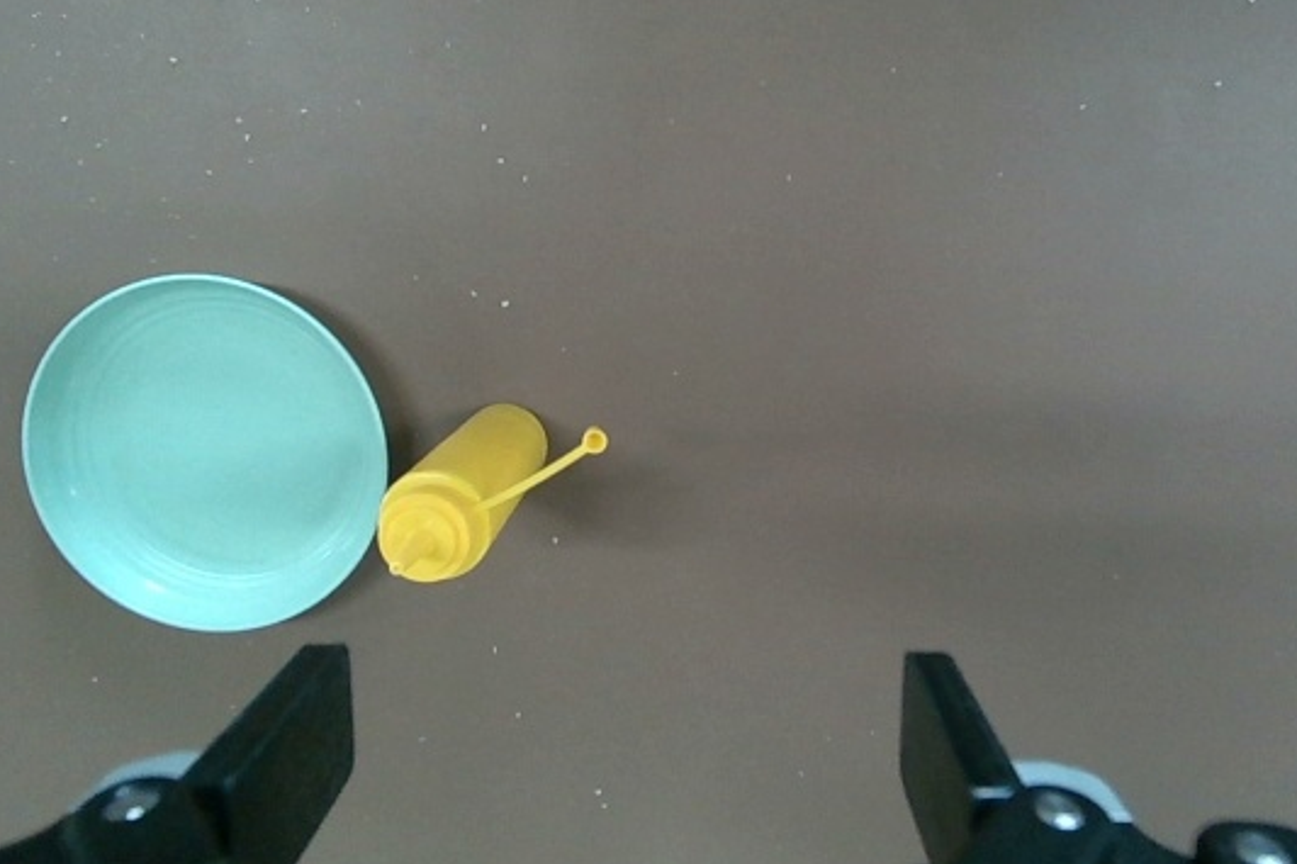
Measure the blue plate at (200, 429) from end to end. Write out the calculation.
Physical size ≈ 19.6 cm
Opposite edges: (23, 452), (385, 452)
Size in the image = 385 - 23 = 362 px
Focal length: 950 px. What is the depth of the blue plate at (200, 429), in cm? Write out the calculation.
Distance from the camera = focal length · physical size / size in the image = 950 · 19.6 / 362 = 51.4 cm
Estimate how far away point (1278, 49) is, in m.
0.495
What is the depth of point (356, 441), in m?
0.518
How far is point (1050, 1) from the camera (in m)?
0.493
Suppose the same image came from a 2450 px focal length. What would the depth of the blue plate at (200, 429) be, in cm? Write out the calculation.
Distance from the camera = focal length · physical size / size in the image = 2450 · 19.6 / 362 = 132.7 cm
